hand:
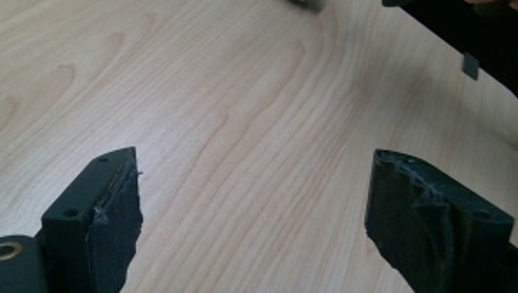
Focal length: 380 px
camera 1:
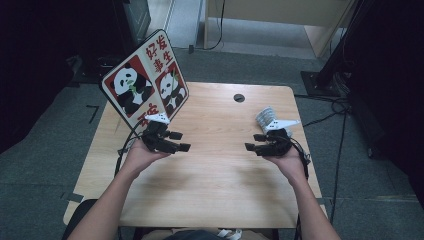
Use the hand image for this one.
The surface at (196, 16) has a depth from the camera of 0.307m.
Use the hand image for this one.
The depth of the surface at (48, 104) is 0.204m.
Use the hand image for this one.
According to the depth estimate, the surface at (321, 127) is 0.300m from the camera.
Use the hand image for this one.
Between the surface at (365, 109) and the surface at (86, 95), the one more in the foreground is the surface at (86, 95).
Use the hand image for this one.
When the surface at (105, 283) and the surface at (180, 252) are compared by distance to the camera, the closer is the surface at (105, 283).
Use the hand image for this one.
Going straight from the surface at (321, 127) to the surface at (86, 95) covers 0.172m.
